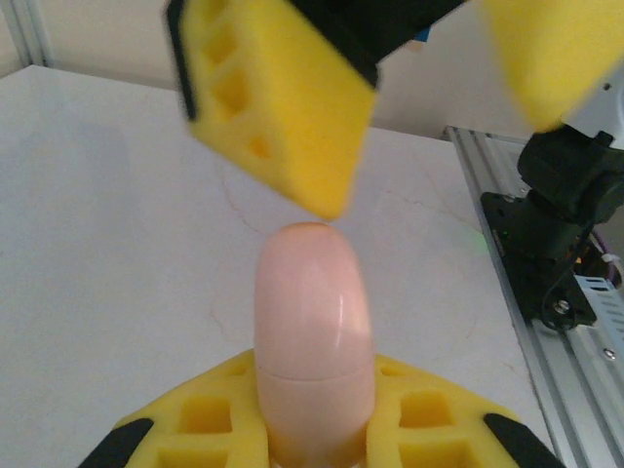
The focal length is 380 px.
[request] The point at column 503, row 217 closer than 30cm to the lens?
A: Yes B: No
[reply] B
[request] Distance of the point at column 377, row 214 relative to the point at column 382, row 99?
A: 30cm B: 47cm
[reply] A
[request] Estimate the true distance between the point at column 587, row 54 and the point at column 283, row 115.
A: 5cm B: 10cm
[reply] A
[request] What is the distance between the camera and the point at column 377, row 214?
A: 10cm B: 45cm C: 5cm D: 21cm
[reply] B
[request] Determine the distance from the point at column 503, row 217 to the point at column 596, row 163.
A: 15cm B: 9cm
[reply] A
